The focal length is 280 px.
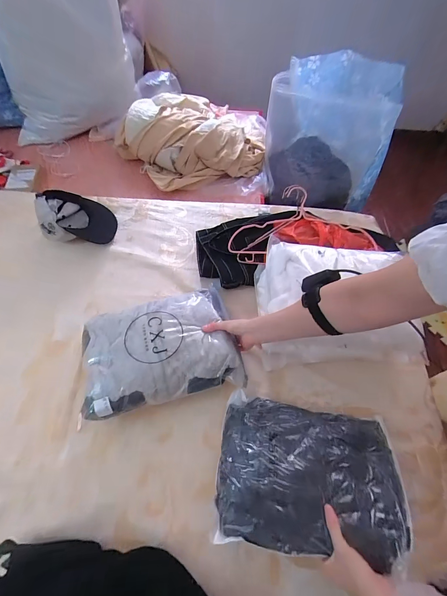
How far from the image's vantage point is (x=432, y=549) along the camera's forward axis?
0.58 m

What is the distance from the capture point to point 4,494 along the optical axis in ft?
1.86

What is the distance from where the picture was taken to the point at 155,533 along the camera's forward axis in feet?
1.83

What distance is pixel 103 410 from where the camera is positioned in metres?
0.57

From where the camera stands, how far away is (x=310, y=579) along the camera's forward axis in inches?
20.89

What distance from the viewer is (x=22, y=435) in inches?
24.76

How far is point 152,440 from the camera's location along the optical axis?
24.83 inches

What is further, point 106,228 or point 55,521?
point 106,228

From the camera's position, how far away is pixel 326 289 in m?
0.46

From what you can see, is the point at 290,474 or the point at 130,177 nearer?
the point at 290,474

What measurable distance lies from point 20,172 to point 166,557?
4.608 feet

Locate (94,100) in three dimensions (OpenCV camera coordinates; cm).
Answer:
(-64.0, -98.5, 132.4)

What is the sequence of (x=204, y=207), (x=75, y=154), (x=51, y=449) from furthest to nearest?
(x=75, y=154) → (x=204, y=207) → (x=51, y=449)

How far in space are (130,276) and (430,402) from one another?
891mm

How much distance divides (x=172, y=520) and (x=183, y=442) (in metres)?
0.14

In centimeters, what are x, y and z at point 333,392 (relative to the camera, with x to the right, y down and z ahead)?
(27.4, 23.3, 70.0)

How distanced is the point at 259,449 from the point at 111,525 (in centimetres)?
32.9

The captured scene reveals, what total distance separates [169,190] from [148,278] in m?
0.51

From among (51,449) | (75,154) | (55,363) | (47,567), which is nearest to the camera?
(47,567)

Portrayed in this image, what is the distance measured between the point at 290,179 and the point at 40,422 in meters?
1.07

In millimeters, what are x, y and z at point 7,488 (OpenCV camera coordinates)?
(-443, 388, 573)

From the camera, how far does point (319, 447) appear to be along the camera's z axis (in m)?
0.57
